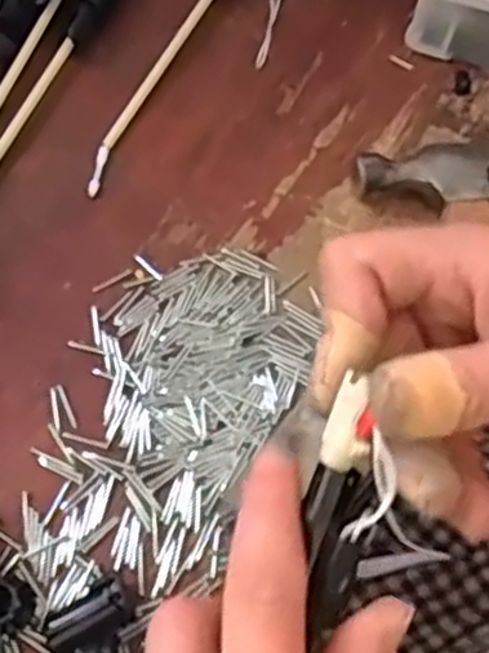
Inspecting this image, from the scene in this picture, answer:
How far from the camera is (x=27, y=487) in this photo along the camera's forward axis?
1.298 feet

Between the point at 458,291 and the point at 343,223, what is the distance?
0.732ft

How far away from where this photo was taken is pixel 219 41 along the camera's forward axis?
0.501m

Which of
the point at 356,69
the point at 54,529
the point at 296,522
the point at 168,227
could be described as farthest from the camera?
the point at 356,69

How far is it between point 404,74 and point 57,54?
0.201m

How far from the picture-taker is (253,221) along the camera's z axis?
1.499 feet

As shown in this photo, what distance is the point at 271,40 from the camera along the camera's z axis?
0.502 meters

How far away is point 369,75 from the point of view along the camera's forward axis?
0.499 meters

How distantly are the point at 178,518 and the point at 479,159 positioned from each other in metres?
0.239

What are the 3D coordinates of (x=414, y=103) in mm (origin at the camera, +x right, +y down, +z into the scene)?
(96, -125, 487)

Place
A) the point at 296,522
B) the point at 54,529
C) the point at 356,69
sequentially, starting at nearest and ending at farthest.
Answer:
the point at 296,522, the point at 54,529, the point at 356,69

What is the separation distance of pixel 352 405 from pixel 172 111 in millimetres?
291

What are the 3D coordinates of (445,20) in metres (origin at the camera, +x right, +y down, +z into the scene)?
(0.112, -0.170, 0.477)

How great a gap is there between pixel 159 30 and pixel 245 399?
23.2cm

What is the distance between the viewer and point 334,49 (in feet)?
1.668

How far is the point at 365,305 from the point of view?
0.240m

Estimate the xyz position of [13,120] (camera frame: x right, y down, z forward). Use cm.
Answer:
(-12.8, -11.4, 46.8)

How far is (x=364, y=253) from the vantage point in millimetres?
241

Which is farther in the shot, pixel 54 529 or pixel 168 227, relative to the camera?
pixel 168 227

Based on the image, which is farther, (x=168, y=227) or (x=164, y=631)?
(x=168, y=227)

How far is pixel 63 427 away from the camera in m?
0.406

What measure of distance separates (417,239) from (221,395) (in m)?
0.189
